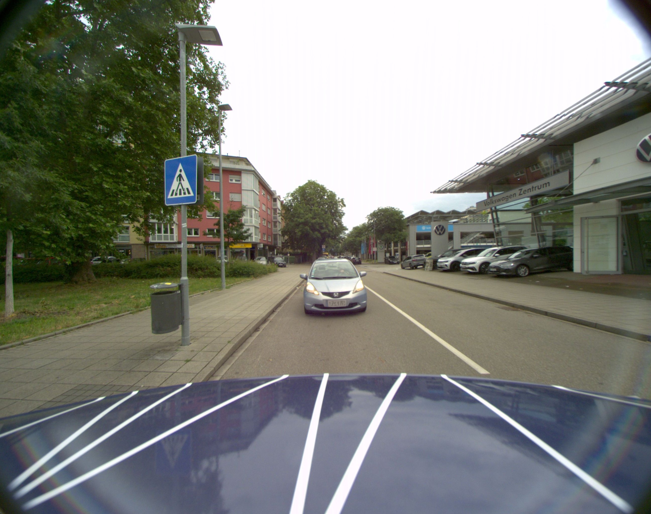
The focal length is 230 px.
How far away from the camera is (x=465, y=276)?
50.2ft

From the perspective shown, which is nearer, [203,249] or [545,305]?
[545,305]

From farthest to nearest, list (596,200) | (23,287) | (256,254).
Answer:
(256,254) > (23,287) > (596,200)

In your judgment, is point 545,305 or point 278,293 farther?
point 278,293

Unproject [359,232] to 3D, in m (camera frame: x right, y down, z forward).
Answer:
(10.61, -8.75, 73.61)

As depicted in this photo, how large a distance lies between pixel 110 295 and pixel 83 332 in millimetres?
6337

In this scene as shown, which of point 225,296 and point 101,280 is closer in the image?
point 225,296

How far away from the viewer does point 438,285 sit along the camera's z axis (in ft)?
40.5

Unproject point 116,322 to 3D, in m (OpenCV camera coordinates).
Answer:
(-5.08, 1.51, 5.53)

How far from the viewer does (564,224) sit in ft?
61.0

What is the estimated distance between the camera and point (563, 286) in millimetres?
9541

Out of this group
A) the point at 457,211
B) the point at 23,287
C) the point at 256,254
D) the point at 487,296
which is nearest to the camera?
the point at 487,296

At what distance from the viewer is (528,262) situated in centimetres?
1191

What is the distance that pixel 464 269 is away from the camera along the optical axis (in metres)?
15.3

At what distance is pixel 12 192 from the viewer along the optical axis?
14.7 feet

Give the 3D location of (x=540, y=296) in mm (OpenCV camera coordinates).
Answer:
(7696, 1333, 8222)

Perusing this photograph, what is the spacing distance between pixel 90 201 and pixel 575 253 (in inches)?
853

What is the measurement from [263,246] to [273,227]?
1228 centimetres

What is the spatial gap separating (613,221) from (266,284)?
16362 mm

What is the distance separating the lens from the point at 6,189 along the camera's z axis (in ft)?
14.3

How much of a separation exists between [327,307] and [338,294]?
46cm

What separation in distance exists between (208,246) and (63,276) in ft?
73.5

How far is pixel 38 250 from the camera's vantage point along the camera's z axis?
24.6 feet
